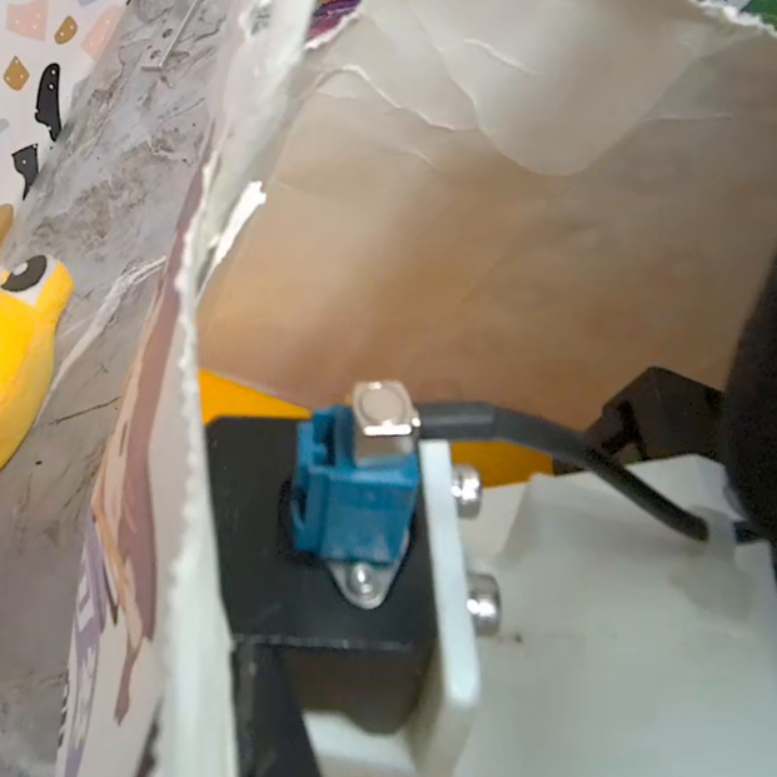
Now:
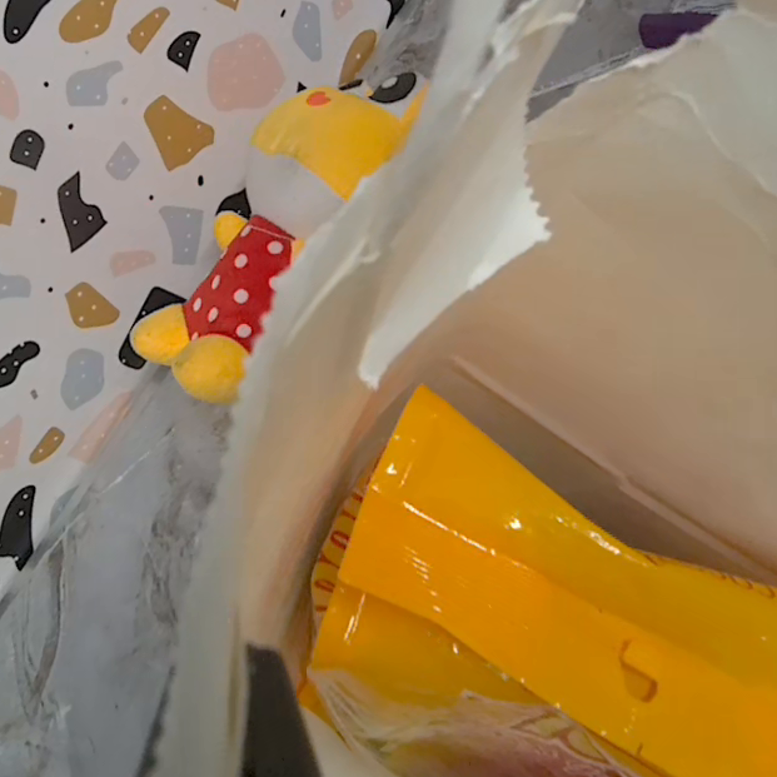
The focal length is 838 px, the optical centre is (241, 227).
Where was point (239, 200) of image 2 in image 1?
out of view
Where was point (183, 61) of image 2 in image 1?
out of view
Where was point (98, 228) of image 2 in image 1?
out of view
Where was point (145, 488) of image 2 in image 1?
out of view
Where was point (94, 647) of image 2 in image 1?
out of view
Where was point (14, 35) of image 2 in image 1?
out of view
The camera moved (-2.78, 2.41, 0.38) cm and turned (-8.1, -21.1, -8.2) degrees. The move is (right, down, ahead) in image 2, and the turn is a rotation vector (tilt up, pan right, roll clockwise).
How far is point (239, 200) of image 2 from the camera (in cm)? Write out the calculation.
In image 1: out of view, so can't triangulate
Depth ≈ 60.5 cm
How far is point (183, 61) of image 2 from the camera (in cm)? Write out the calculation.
In image 1: out of view, so can't triangulate
Depth ≈ 55.6 cm
